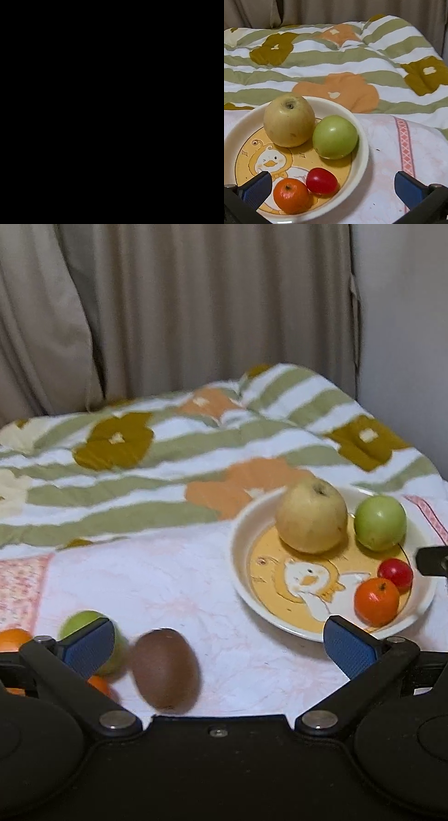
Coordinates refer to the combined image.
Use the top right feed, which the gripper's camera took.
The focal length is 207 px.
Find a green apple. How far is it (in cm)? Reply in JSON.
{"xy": [336, 137], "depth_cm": 23.7}
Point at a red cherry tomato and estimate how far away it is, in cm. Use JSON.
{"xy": [322, 181], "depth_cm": 21.6}
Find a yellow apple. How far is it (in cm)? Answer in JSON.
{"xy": [289, 121], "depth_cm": 24.9}
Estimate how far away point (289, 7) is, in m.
1.081
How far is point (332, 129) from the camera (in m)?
0.240
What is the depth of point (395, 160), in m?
0.264
